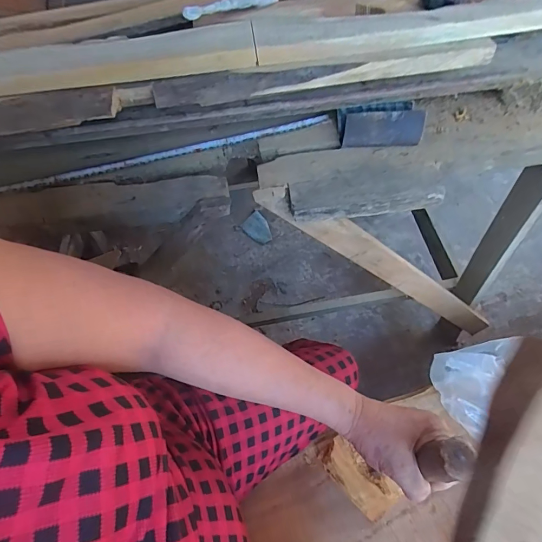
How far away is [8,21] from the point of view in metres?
0.576

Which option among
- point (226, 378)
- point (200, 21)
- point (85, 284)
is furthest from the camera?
point (200, 21)

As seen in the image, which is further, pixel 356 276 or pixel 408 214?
pixel 408 214

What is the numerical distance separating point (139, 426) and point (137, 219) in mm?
332

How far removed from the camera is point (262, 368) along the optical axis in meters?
0.323

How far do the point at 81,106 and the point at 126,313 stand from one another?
305 millimetres

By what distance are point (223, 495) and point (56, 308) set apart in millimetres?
220

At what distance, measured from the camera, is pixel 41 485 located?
0.518 ft

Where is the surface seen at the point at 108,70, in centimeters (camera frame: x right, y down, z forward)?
(-19.2, -23.3, 45.6)

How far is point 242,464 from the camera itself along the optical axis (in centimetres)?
43.4

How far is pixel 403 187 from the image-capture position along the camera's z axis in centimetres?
49.4

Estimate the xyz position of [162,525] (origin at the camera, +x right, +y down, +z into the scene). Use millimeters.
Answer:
(-66, 154, 219)

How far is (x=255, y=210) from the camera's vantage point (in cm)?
135.0

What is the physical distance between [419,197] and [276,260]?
0.768 metres

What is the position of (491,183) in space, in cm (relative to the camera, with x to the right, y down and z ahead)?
(79.2, -30.9, 141.9)

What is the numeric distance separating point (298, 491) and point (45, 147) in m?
0.587

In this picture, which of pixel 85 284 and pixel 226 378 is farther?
pixel 226 378

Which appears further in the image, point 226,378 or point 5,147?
point 5,147

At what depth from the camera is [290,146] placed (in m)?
0.554

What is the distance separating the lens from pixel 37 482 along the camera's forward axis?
0.156 metres

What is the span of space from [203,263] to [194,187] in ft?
2.375

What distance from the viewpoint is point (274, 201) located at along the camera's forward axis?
0.504 meters

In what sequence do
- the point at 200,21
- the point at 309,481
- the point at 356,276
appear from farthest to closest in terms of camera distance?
the point at 356,276
the point at 309,481
the point at 200,21
